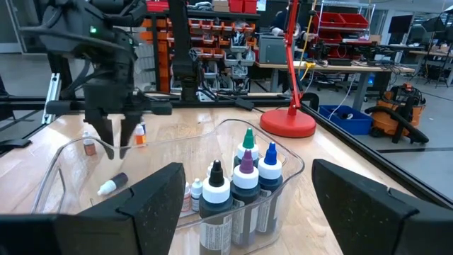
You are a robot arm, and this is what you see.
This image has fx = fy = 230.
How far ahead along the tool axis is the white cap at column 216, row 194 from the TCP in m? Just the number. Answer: 0.090
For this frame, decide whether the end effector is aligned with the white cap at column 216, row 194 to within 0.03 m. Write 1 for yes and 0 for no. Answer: 0
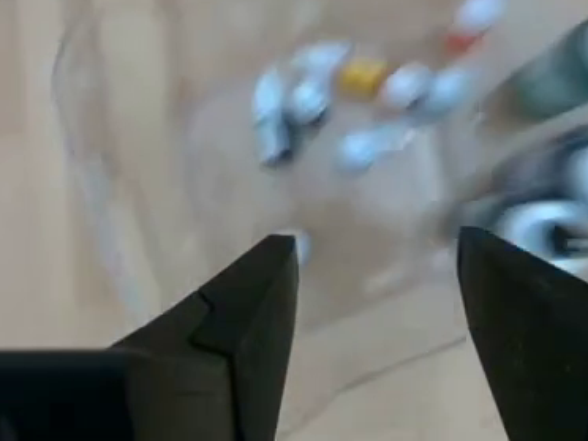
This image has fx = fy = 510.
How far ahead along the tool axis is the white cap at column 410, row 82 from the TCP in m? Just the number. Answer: 0.194
